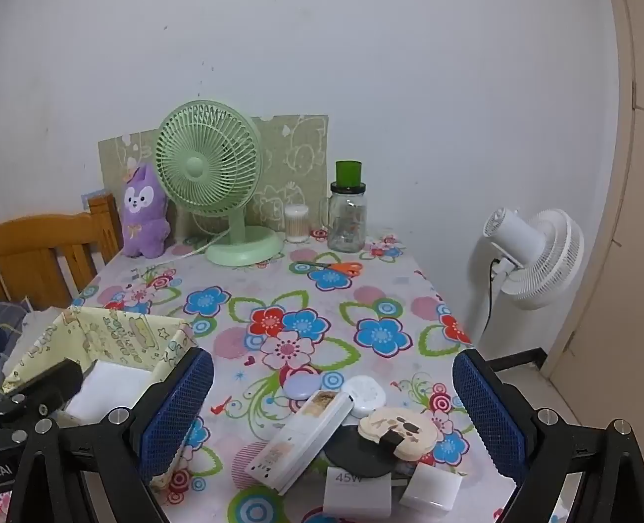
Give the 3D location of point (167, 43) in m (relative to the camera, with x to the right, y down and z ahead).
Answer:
(-0.369, -0.512, 0.511)

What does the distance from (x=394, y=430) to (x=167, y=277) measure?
505 millimetres

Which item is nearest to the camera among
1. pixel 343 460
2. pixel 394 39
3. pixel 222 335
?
pixel 343 460

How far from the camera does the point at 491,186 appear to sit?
750 mm

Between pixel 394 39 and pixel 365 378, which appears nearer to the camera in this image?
pixel 365 378

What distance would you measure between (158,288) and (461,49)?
88.2cm

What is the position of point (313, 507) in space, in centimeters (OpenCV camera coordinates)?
(-1.0, 21.6, 20.3)

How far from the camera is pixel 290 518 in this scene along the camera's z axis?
192 millimetres

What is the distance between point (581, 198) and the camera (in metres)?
0.78

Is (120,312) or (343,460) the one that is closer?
(343,460)

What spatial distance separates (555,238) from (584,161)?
1.496ft

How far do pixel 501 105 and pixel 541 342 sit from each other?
42.35 inches

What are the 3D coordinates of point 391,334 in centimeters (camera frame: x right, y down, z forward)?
(9.8, 10.3, 41.6)

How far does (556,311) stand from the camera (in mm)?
1015

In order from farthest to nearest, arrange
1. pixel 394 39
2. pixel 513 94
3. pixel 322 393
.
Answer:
1. pixel 513 94
2. pixel 394 39
3. pixel 322 393

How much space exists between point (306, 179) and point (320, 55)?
303 mm

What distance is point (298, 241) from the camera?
69.5cm

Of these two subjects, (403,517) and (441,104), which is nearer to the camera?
(403,517)

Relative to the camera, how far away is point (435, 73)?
603 millimetres

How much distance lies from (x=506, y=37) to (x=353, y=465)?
97.2 centimetres

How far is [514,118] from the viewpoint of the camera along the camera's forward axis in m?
0.66

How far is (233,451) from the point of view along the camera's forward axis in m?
0.25

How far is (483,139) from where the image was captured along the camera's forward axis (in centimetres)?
68.8
